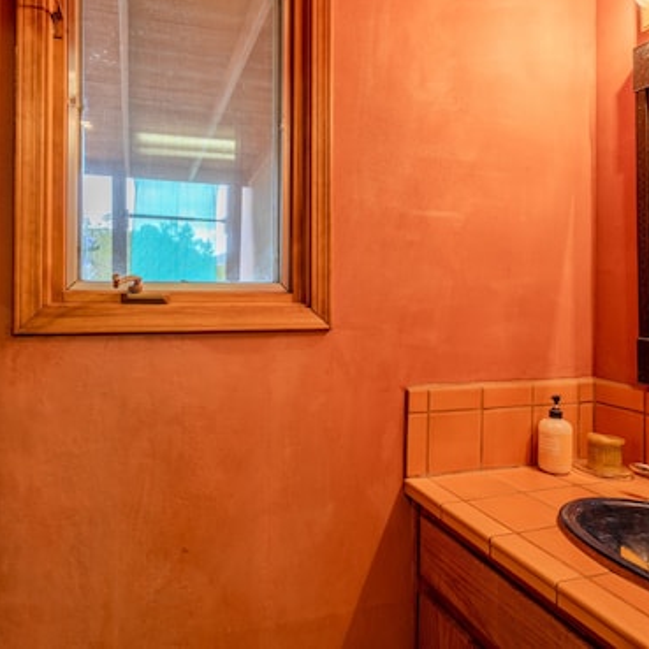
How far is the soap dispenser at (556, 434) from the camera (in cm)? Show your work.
Edges: (555, 394), (555, 475)
Actual span ~ 21.0 cm
Apparent span = 475 - 394 = 81 px
Focal length ~ 500 px
Distance = focal length * actual span / apparent span = 500 * 21.0 / 81 = 129.6 cm
